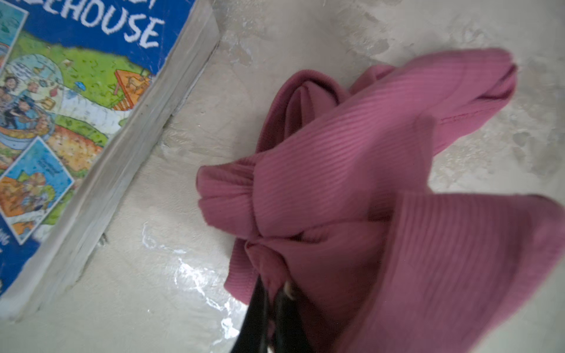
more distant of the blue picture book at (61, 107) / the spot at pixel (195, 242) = the spot at pixel (195, 242)
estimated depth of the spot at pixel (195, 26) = 4.5 inches
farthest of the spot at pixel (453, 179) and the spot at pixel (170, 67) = the spot at pixel (453, 179)
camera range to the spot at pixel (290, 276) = 3.2 inches
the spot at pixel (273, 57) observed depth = 5.9 inches
